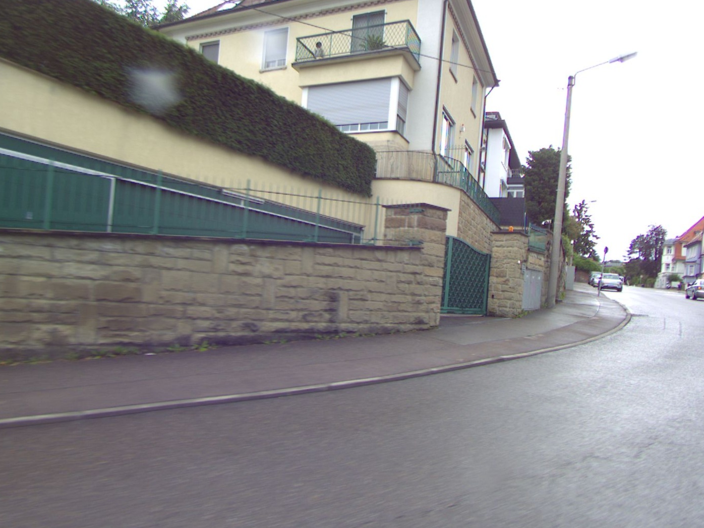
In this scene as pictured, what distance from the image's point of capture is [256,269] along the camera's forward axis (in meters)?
8.70

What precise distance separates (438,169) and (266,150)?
411 inches

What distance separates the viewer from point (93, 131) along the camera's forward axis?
8.90 metres

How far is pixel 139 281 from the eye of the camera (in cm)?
753

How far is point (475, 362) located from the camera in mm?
8554

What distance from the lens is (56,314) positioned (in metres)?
6.80

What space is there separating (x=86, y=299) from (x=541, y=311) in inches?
522

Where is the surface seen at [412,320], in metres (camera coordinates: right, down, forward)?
(1.35, 1.24, 11.48)

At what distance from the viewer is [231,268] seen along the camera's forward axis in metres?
8.40

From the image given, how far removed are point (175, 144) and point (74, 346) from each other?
518cm

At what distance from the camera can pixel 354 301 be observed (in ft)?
33.3

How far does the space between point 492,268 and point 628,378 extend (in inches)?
309

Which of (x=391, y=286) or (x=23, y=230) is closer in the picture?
(x=23, y=230)

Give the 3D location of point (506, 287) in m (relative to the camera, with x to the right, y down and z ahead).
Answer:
(4.48, 0.67, 15.10)

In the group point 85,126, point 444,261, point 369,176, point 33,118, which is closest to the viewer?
point 33,118

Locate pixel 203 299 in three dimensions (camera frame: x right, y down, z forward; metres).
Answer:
(-2.48, 0.56, 8.10)

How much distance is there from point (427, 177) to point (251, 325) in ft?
35.3

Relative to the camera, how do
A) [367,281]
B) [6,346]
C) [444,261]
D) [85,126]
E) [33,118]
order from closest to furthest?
[6,346]
[33,118]
[85,126]
[367,281]
[444,261]

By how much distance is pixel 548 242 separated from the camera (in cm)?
1873

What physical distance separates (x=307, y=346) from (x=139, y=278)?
294 centimetres

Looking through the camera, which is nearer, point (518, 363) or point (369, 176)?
point (518, 363)

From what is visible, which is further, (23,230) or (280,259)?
(280,259)

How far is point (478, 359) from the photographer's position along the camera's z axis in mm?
8743
